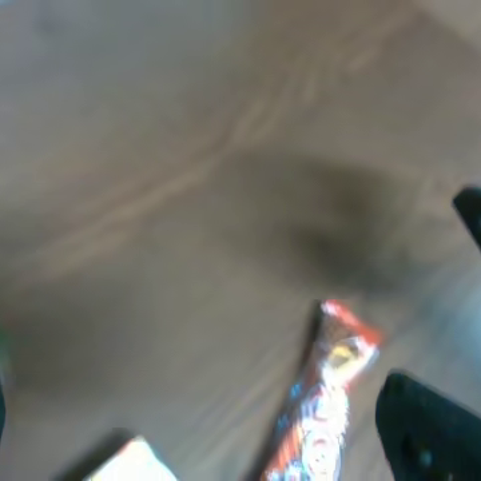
Is the gripper currently to the right of the red snack packet located at (313, 421), so that it must move left? True or false? -> false
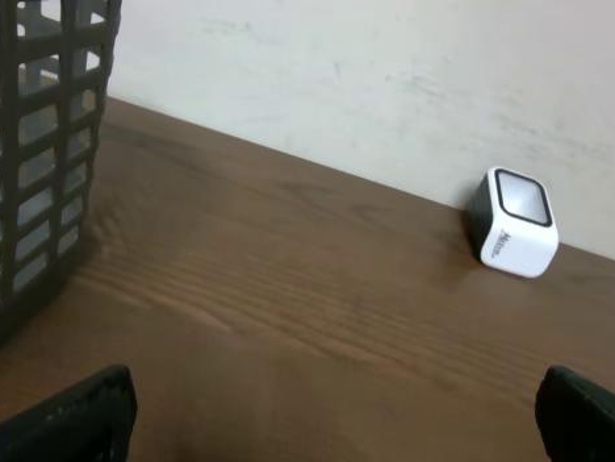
Is the gripper currently to the right of the basket located at (12, 58), so that it must move left? True or false? -> true
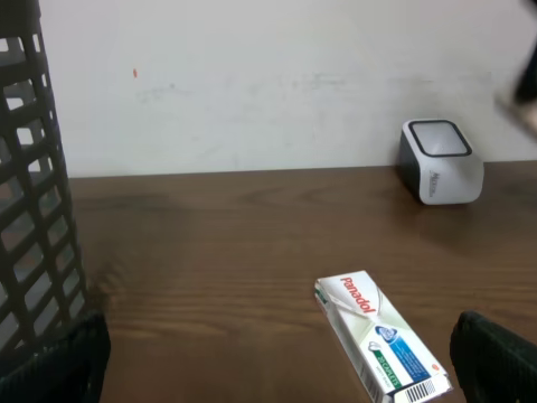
Is the gripper currently to the right of the box located at (399, 369), so that it must move left? True or false? -> false
